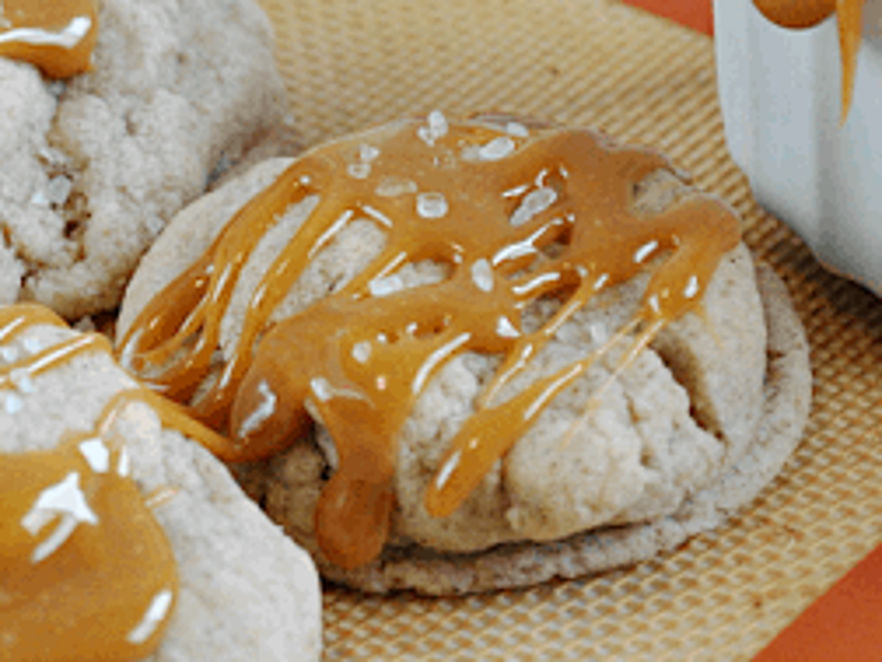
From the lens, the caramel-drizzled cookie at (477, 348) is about 27.6cm away.
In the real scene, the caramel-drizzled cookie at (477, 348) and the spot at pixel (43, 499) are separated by 3.8cm, point to point.
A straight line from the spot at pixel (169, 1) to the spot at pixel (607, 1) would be 4.6cm long.
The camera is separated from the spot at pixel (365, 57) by 33.5cm.
